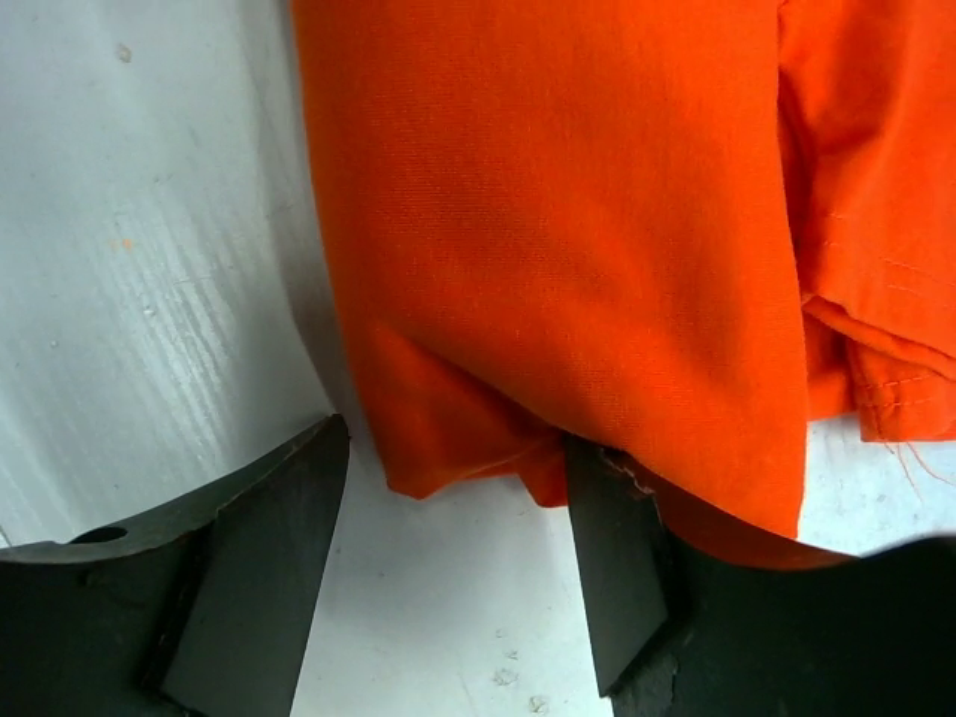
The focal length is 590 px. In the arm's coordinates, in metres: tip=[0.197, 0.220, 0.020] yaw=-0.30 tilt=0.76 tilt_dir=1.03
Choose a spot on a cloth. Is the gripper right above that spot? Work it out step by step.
Cloth: at (646, 227)
Going straight down, the gripper lands at: (453, 432)
Offset right in the image: about 0.032 m
Offset up in the image: about 0.050 m
Image right, in the arm's axes = (cos(yaw), sin(yaw)) = (cos(-0.30), sin(-0.30)) = (0.955, -0.296)
Image up, in the arm's axes = (-sin(yaw), cos(yaw)) = (0.296, 0.955)
Move = offset right * image right + offset up * image up = 0.032 * (0.955, -0.296) + 0.050 * (0.296, 0.955) = (0.045, 0.038) m
Goal = tip + move = (0.197, 0.220) + (0.045, 0.038) = (0.242, 0.258) m
Length of the move = sqrt(0.045^2 + 0.038^2) = 0.059 m
Lined up (within 0.02 m)? 0.059 >= 0.02, so no
